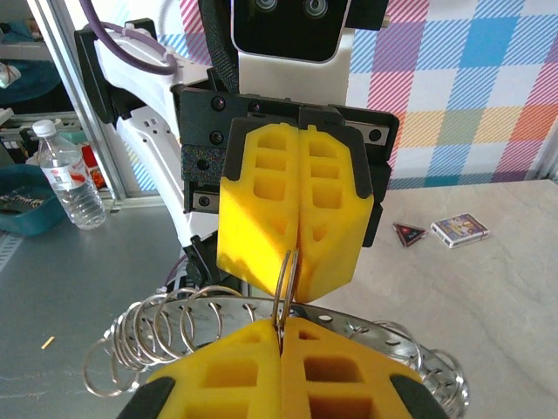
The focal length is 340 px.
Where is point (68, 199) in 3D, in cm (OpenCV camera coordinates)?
(-39.8, -2.2, 65.6)

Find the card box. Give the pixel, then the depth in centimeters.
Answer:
[459,229], 65.4 centimeters

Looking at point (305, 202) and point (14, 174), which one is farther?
point (14, 174)

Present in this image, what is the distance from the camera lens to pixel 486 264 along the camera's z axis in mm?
609

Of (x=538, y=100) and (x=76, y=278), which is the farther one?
(x=538, y=100)

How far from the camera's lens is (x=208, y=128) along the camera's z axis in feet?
0.50

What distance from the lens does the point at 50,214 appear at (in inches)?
26.98

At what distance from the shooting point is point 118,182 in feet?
2.53

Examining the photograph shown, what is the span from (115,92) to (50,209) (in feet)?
1.27

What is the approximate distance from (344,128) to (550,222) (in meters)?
0.77

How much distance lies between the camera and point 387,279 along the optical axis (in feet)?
1.95

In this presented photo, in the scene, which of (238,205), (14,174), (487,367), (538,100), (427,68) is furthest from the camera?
(14,174)

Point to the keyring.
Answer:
(290, 278)

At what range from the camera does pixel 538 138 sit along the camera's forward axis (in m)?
0.80

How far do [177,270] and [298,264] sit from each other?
569mm

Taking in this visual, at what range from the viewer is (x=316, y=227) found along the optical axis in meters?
0.10

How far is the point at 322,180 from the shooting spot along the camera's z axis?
0.11 metres

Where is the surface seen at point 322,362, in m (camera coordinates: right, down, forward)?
(0.010, 0.032, 0.072)

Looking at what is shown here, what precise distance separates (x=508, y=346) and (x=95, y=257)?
2.333ft

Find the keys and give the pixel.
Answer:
(166, 330)
